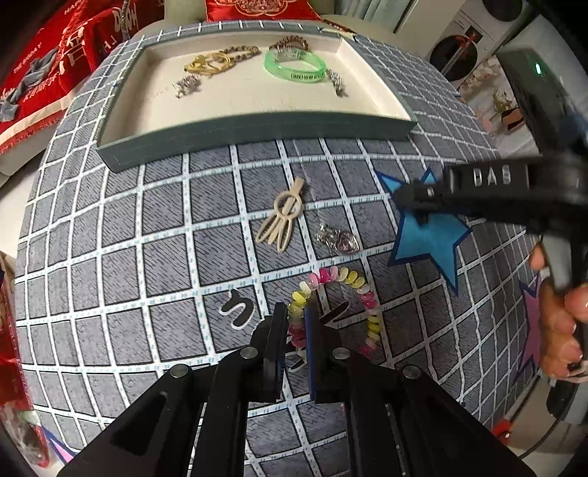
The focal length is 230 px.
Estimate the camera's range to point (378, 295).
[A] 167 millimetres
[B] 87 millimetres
A
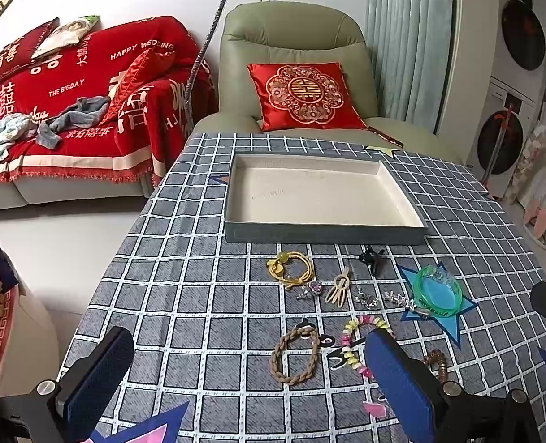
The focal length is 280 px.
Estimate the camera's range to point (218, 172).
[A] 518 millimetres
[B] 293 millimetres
A
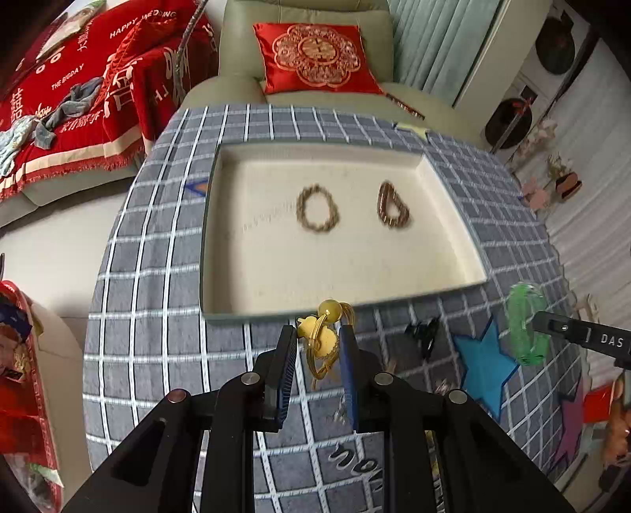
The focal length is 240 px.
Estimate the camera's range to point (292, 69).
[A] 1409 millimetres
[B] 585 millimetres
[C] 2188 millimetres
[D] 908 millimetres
B
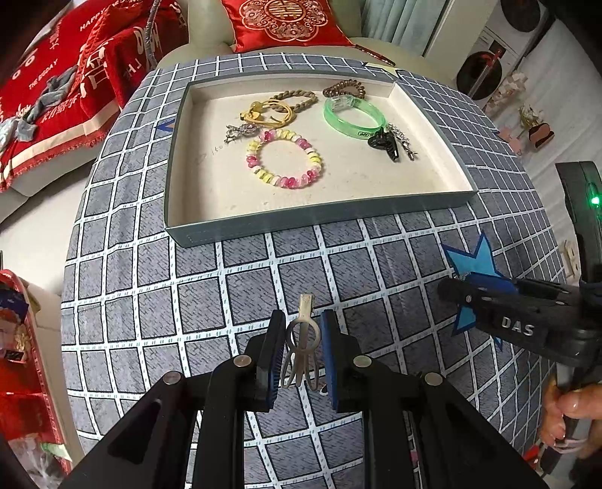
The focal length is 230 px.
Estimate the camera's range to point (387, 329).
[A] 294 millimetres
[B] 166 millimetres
B
